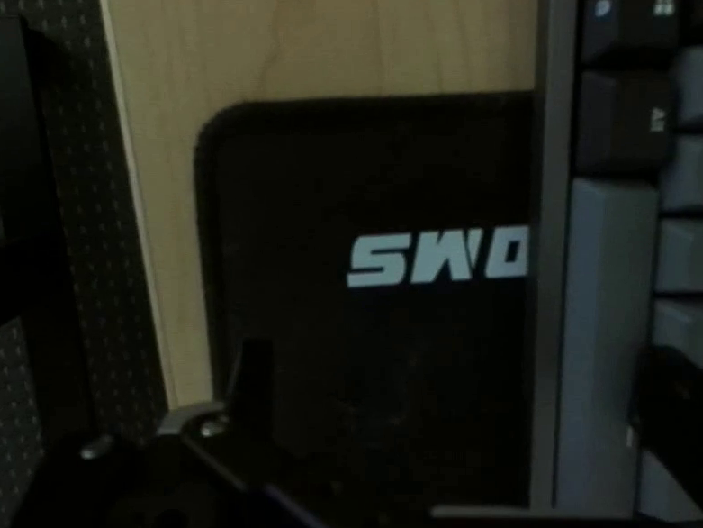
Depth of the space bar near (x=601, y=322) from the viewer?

155mm

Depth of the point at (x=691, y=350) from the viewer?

155mm

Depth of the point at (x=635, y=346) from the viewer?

155mm

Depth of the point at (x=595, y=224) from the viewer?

152mm

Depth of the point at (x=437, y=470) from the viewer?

187mm

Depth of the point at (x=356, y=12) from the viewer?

166mm

